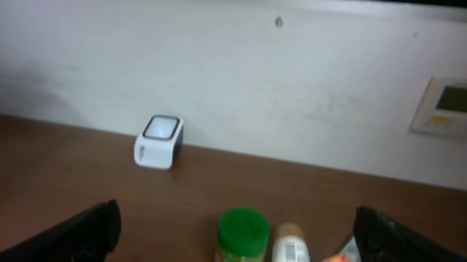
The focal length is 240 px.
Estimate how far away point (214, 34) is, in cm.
53.9
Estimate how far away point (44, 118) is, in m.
0.720
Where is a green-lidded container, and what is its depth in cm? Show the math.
Position in the image: (244, 228)
Endpoints: (217, 234), (268, 234)
Apparent span = 268 − 217 = 51 px
True span ≈ 6.4 cm
Distance = focal length × true span ÷ apparent span = 240 × 6.4 ÷ 51 = 30.1 cm
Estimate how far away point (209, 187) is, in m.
0.500
